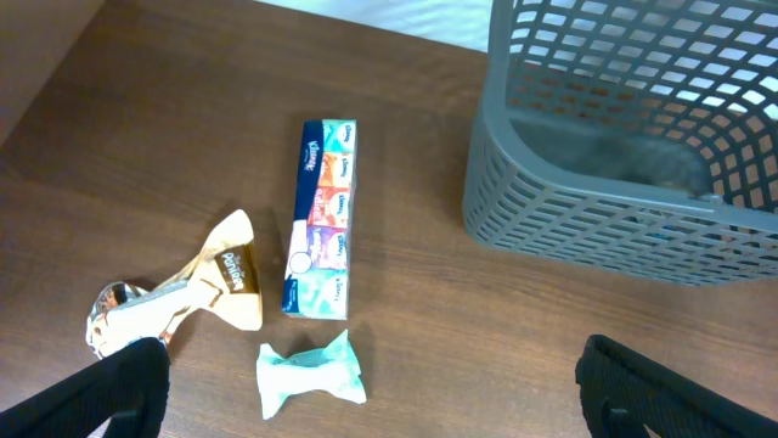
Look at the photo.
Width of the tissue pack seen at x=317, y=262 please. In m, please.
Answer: About 0.069 m.
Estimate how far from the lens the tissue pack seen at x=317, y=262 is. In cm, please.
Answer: 47.1 cm.
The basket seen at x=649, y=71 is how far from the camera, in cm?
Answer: Close to 52.1 cm.
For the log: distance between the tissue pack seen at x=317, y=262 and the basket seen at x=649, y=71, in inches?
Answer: approx 19.7 in
